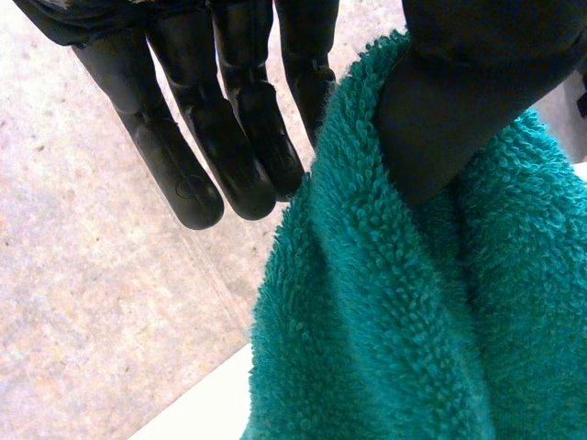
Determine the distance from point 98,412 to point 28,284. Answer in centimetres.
Around 23.6 cm, point to point.

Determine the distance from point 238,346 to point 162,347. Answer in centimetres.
Around 14.4 cm, point to point.

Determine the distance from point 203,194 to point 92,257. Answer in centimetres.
Around 57.9 cm, point to point.

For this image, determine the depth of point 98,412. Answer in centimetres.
Close to 58.6 cm.

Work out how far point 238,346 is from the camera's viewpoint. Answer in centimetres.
The camera is 70.6 cm from point 238,346.

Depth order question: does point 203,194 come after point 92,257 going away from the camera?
nope

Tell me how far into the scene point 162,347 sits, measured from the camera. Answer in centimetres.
64.2 cm.

